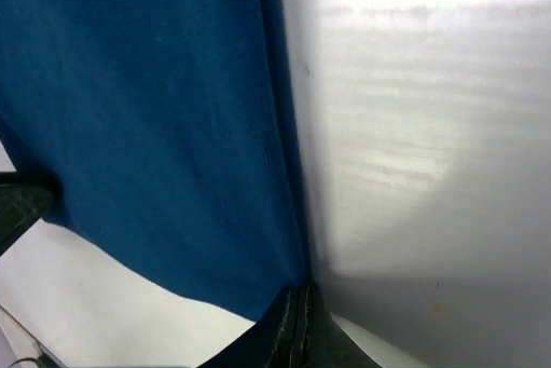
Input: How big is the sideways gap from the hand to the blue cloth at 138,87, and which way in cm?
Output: left by 6.0 cm
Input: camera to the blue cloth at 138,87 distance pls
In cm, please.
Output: about 15.6 cm
